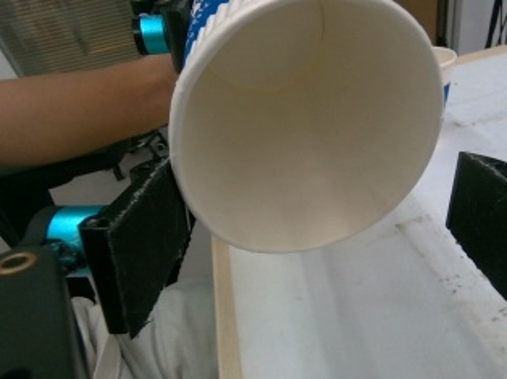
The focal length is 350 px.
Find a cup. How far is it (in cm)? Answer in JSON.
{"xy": [305, 116], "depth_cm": 15.3}
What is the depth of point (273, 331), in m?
0.230
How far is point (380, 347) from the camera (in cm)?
20.7
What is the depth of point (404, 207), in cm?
30.6
